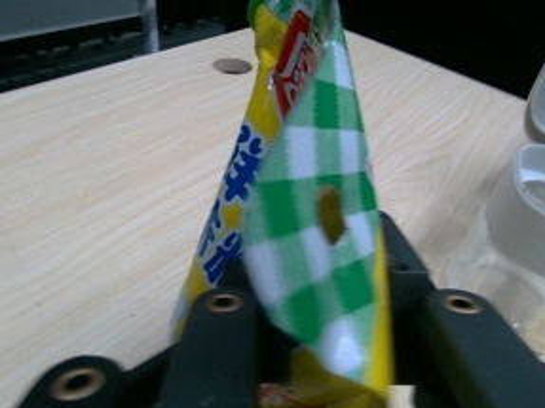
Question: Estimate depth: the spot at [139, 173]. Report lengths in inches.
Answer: 13.6 in.

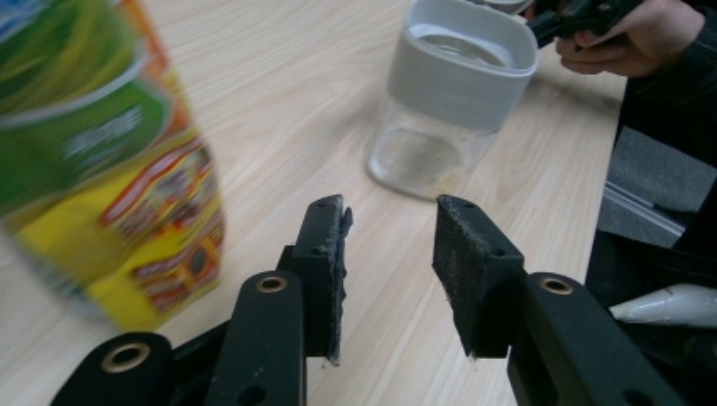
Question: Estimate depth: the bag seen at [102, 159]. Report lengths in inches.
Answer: 4.1 in.

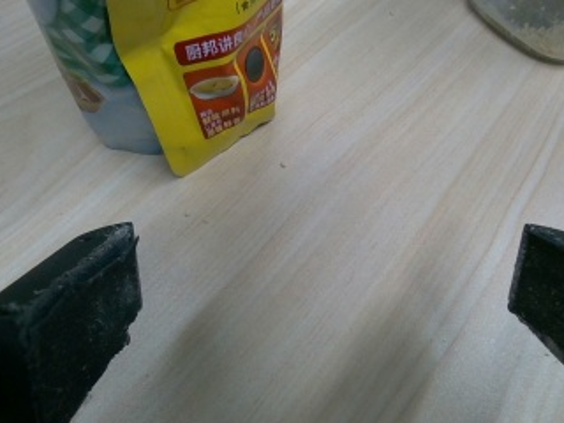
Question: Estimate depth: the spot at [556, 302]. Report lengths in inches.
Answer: 2.9 in.

